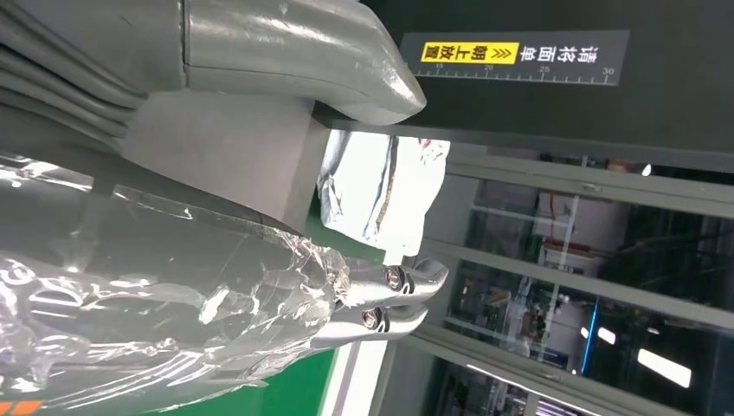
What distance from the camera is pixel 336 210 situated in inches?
18.96
